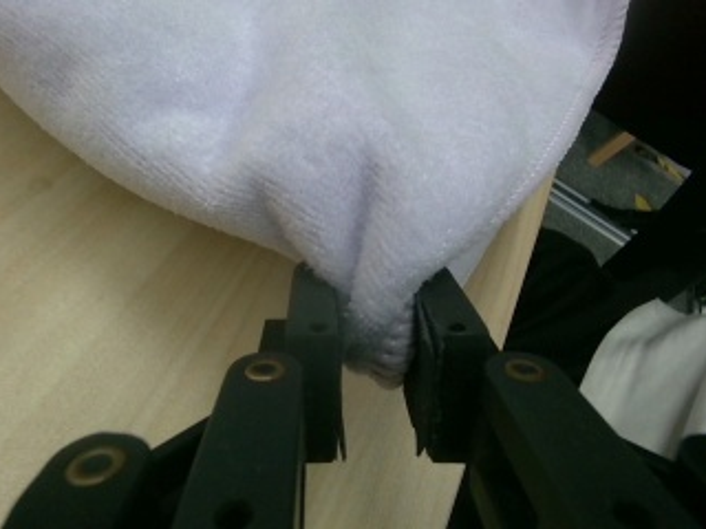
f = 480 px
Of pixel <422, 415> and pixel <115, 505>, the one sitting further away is pixel <422, 415>.
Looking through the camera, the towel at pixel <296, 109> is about four inches away.
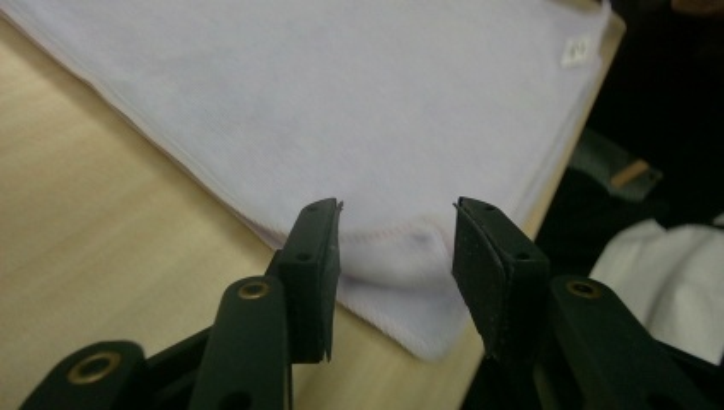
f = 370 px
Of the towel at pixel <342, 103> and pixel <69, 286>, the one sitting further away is the towel at pixel <342, 103>.
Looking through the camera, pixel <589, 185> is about thirteen inches away.
